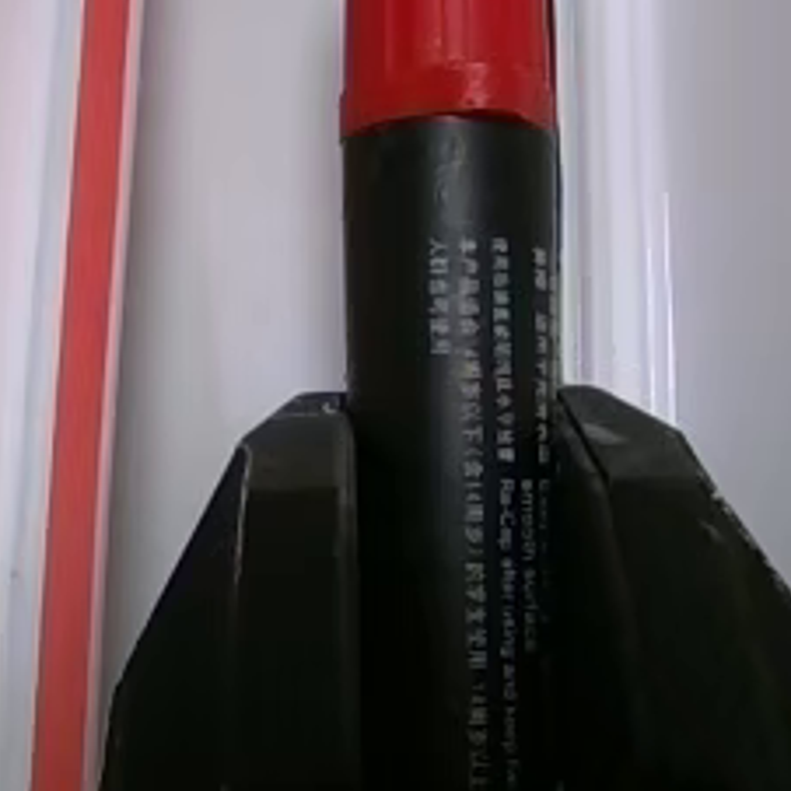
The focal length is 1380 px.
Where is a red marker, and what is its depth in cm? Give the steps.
Pixel: (449, 78)
Edge pixels: (347, 389), (554, 384)
Apparent span = √((554 - 347)² + (389 - 384)²) = 207 px
Actual span ≈ 1.6 cm
Distance from the camera = focal length × actual span / apparent span = 1380 × 1.6 / 207 = 10.7 cm
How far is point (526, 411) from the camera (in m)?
0.106
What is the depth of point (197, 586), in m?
0.092
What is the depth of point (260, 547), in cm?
9.4
